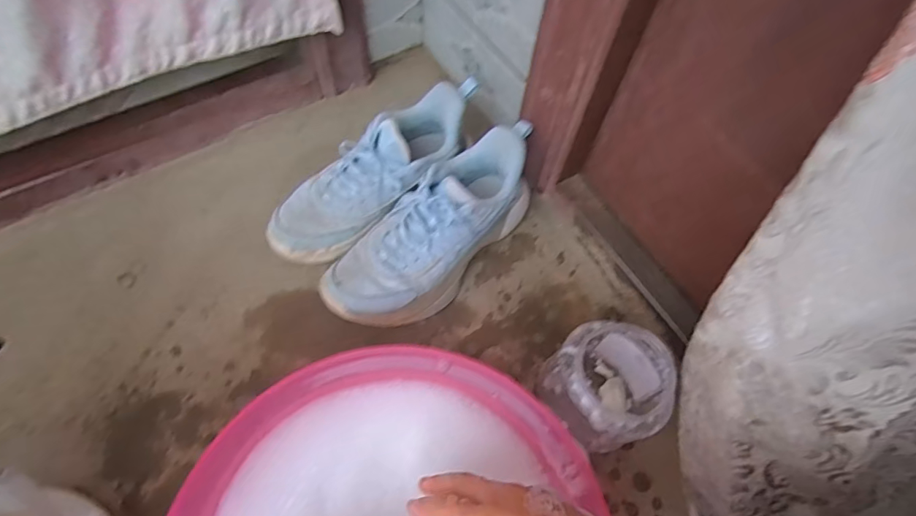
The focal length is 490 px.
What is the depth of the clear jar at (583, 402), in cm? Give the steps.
Edge pixels: (535, 388), (677, 388)
Real size ≈ 13.7 cm
Apparent size = 677 - 535 = 142 px
Depth = focal length * real size / apparent size = 490 * 13.7 / 142 = 47.3 cm
